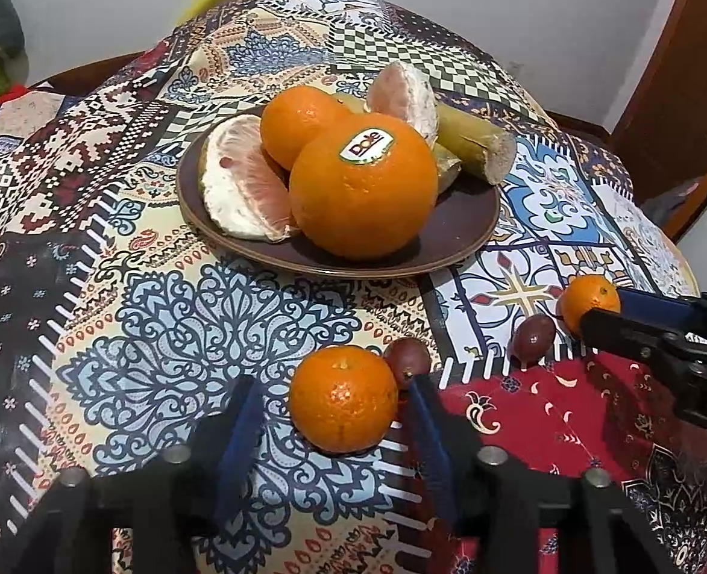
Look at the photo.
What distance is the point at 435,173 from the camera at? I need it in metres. 0.150
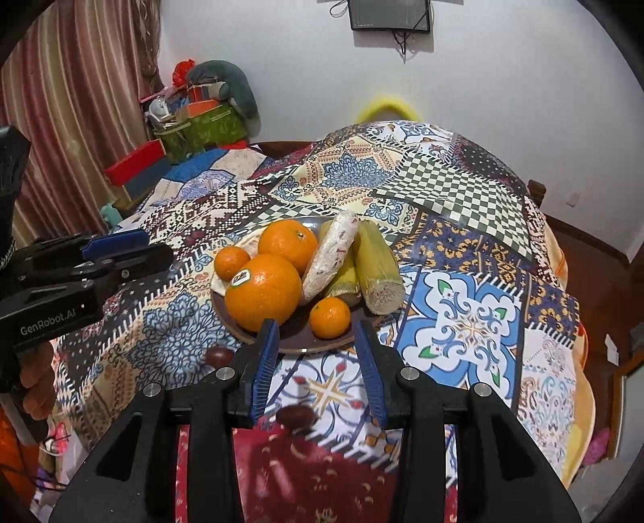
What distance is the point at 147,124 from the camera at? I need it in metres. 1.300
